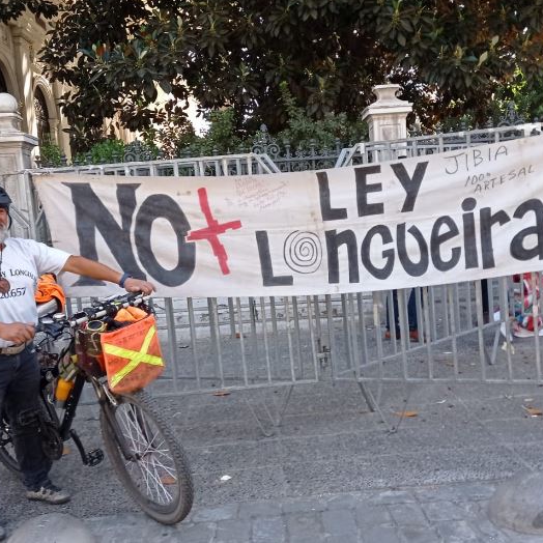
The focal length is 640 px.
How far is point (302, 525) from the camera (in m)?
3.319
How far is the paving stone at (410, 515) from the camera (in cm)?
332.6
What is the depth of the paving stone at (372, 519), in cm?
333.6
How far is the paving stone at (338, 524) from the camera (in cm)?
330.3
